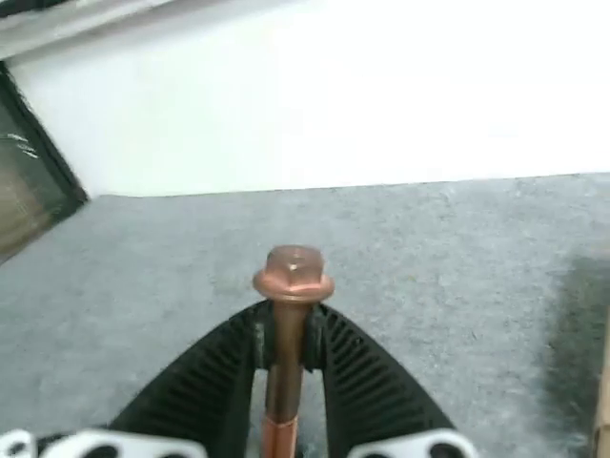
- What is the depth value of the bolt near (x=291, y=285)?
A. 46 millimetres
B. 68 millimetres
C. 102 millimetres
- C.
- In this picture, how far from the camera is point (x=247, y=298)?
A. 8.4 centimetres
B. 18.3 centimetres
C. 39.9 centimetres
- C.
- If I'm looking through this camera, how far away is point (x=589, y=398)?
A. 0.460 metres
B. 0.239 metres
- B.
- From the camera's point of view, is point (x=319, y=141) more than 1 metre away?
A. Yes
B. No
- B.
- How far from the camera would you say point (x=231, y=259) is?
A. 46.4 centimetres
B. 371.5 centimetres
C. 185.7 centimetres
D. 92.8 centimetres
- A.
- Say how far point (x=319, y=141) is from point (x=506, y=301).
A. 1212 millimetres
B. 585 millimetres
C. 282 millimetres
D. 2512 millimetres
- C.
